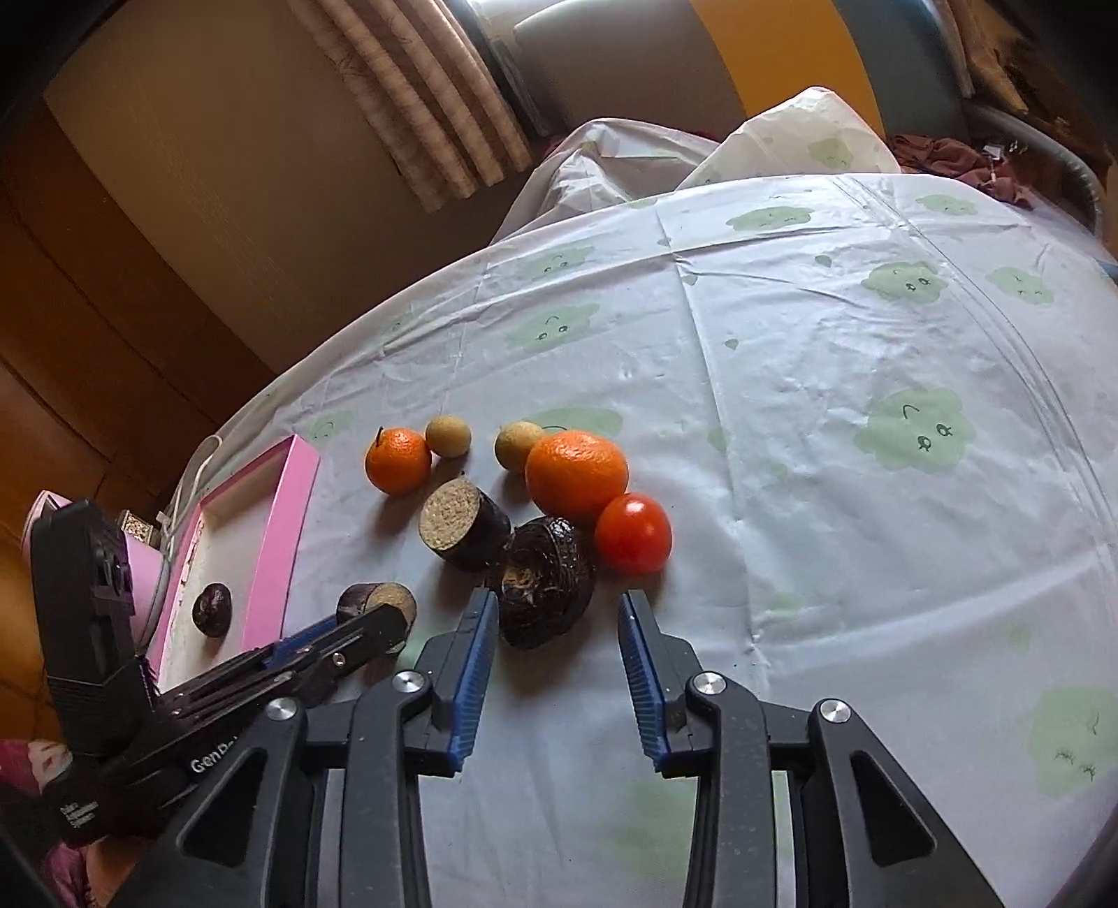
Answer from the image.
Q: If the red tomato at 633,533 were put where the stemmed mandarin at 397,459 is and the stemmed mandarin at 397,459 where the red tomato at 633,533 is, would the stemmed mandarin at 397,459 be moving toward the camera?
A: yes
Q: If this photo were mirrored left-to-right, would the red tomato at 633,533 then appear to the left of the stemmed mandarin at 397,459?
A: yes
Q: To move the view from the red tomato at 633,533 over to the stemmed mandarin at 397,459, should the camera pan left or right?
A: left
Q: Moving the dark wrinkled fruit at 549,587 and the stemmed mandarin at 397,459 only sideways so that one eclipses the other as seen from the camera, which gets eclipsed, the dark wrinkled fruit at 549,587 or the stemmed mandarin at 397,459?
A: the stemmed mandarin
